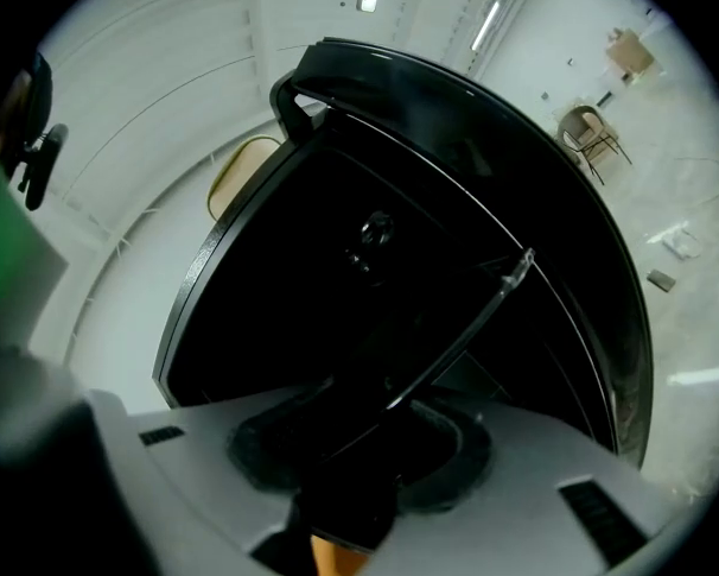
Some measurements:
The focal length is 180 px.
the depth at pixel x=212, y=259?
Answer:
From where the picture was taken, pixel x=212, y=259 is about 12.0 cm away.
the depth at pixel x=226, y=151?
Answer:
From where the picture was taken, pixel x=226, y=151 is about 114.5 cm away.
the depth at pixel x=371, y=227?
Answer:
From where the picture was taken, pixel x=371, y=227 is about 14.6 cm away.
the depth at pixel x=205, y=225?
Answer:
From where the picture was taken, pixel x=205, y=225 is about 94.4 cm away.
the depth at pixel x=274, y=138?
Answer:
From where the picture was taken, pixel x=274, y=138 is about 13.9 cm away.
